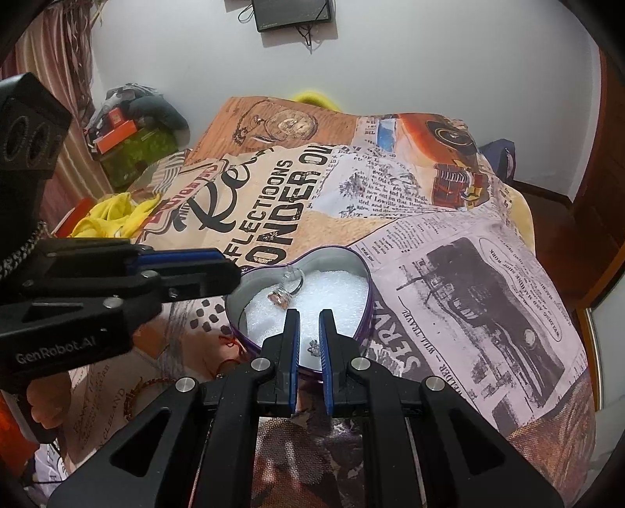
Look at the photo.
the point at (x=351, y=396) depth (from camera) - 7 cm
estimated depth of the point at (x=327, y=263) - 18 cm
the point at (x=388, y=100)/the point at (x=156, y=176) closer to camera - the point at (x=156, y=176)
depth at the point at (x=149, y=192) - 85 cm
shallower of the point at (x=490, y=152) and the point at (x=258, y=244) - the point at (x=258, y=244)
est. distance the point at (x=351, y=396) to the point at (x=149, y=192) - 109 cm
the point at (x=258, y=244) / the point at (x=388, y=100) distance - 129 cm
